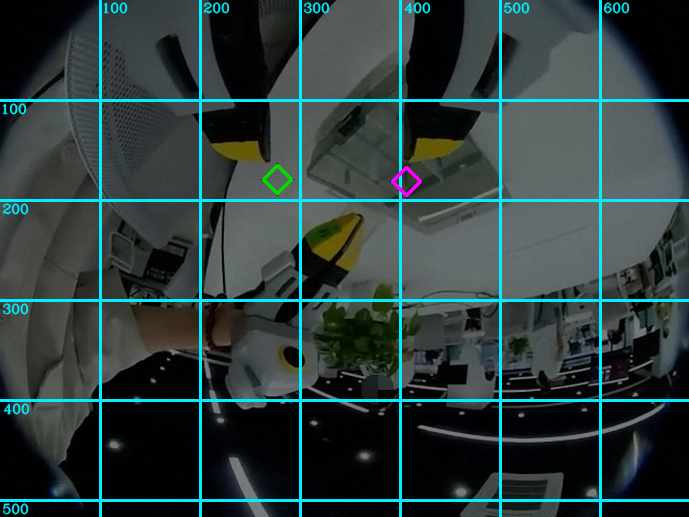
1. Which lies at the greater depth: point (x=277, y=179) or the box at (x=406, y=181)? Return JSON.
{"result": "point (x=277, y=179)"}
